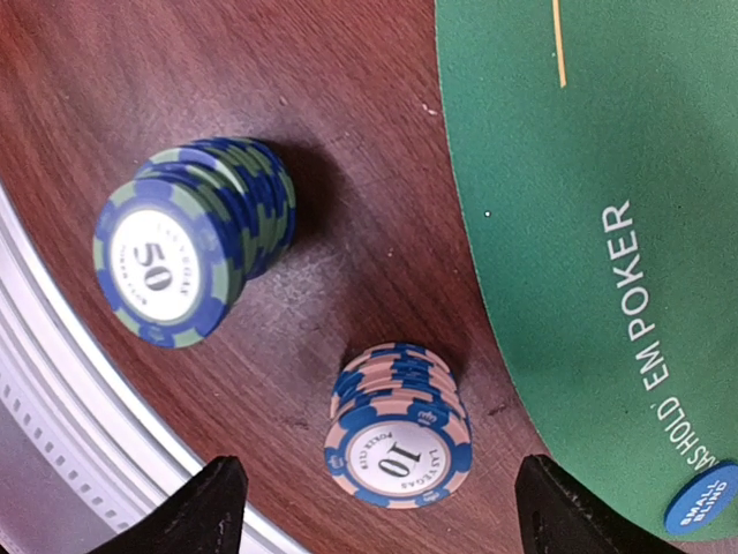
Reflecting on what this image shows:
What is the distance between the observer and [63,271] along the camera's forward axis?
0.133 m

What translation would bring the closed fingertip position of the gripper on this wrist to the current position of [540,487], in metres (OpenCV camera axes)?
(0.036, -0.006, -0.017)

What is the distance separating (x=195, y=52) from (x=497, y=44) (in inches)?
3.73

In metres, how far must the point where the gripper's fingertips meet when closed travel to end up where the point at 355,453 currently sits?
0.011

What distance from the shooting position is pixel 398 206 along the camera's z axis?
11.2cm

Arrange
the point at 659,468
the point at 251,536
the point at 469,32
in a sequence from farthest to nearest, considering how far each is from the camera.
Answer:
the point at 251,536
the point at 659,468
the point at 469,32

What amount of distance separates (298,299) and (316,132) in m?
0.052

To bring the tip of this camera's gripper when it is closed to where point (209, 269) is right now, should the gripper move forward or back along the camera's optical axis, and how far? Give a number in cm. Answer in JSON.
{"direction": "back", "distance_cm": 1.7}

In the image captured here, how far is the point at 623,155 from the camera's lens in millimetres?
97

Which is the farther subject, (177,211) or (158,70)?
(158,70)

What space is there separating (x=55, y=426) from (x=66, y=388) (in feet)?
0.123

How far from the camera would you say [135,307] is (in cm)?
8.1

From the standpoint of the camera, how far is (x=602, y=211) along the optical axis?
103 millimetres

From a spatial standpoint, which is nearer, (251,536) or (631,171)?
(631,171)

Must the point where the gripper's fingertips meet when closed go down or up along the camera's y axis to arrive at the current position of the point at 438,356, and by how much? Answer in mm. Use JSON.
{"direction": "up", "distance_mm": 28}

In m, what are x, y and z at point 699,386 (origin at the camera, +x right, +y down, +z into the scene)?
(0.128, 0.044, 0.113)

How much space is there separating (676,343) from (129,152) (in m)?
0.207

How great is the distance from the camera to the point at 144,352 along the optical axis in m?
0.137

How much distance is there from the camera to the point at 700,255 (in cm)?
10.1

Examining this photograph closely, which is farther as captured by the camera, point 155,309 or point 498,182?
point 498,182

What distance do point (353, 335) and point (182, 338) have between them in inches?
2.24

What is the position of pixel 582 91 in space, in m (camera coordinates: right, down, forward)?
(0.061, -0.053, 0.094)

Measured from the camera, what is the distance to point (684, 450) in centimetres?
12.1

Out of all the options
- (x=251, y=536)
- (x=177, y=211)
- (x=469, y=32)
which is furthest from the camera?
(x=251, y=536)

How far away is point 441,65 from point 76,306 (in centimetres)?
17.0

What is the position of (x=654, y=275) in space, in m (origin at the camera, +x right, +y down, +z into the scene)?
(0.091, 0.000, 0.105)

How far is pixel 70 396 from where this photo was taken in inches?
5.96
